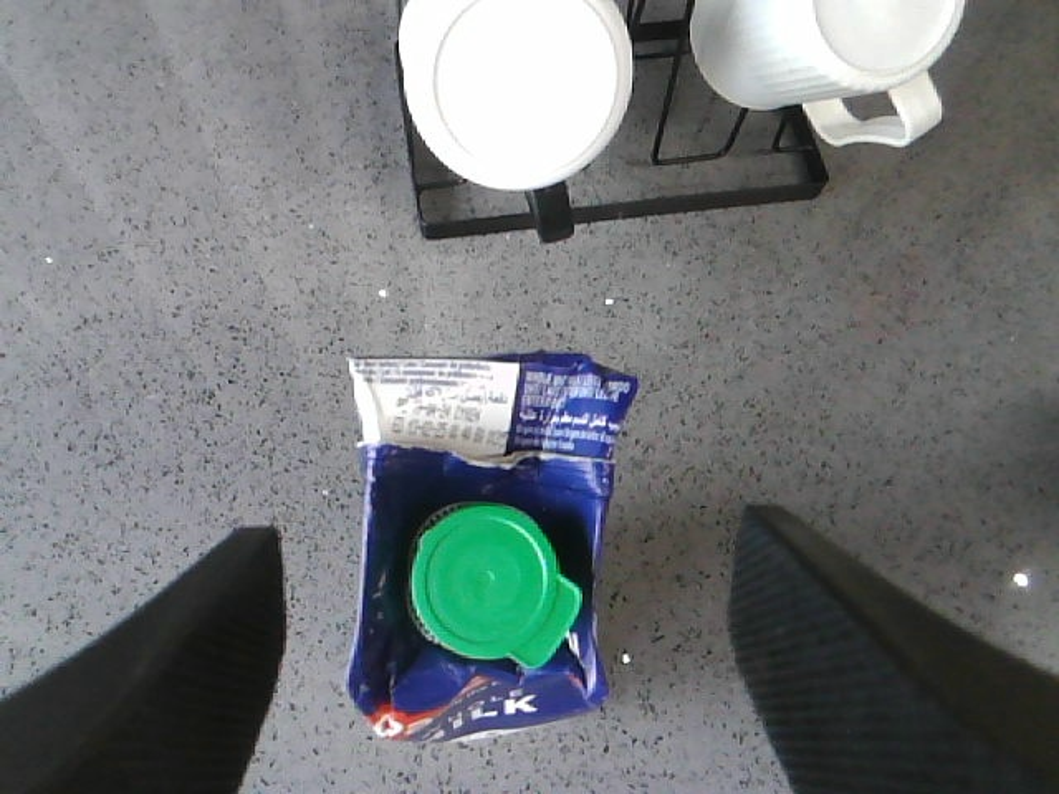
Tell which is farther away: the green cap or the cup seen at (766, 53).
cup
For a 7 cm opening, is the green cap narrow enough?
yes
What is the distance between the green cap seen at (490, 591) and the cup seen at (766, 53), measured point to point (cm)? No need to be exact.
28
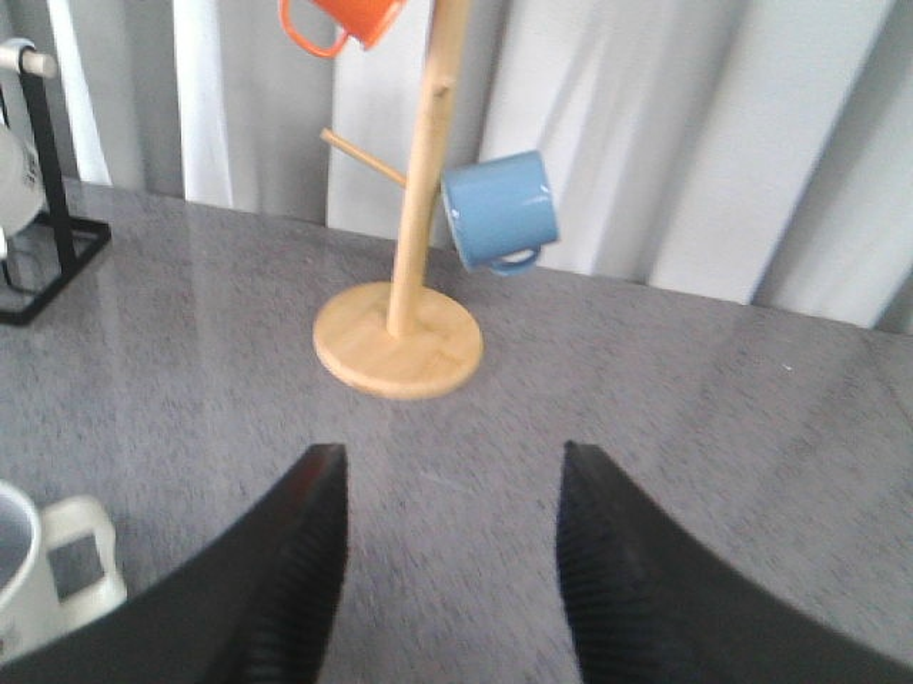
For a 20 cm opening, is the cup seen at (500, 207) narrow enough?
yes
